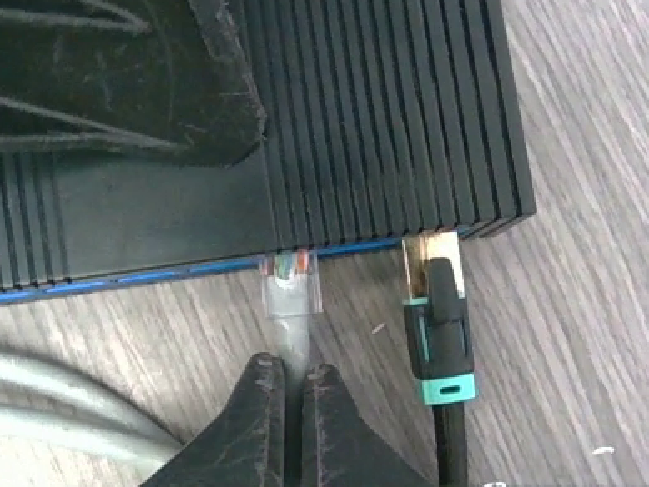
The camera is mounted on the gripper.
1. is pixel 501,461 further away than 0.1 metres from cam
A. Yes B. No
A. Yes
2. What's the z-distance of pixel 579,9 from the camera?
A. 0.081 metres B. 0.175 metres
B. 0.175 metres
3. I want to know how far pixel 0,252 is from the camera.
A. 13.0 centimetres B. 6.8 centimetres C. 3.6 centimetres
A. 13.0 centimetres
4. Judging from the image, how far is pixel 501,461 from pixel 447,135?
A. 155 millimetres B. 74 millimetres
B. 74 millimetres
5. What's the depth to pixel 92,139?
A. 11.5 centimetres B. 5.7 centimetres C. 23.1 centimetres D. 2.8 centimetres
A. 11.5 centimetres
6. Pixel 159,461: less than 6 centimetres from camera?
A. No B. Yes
A. No
